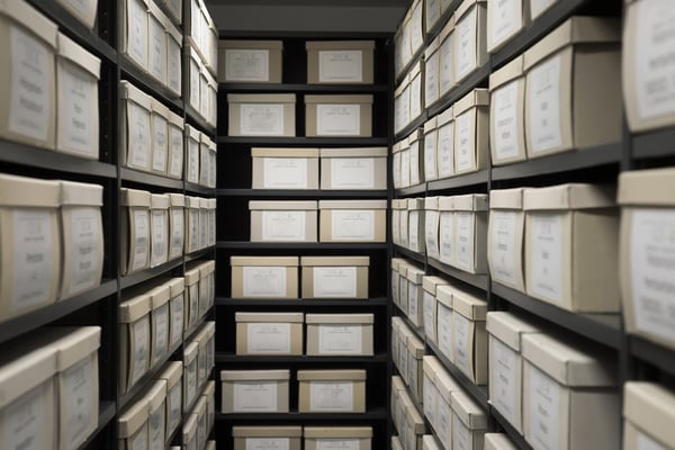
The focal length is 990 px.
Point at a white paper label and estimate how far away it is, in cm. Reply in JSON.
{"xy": [29, 84], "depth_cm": 211.0}
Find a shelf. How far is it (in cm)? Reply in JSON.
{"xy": [568, 318], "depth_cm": 218.4}
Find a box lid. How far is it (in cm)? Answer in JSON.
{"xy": [569, 360], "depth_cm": 212.4}
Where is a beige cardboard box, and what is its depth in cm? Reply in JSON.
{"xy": [574, 87], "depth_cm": 216.4}
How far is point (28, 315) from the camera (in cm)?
214.0
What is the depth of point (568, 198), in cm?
215.6
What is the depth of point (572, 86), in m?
2.164
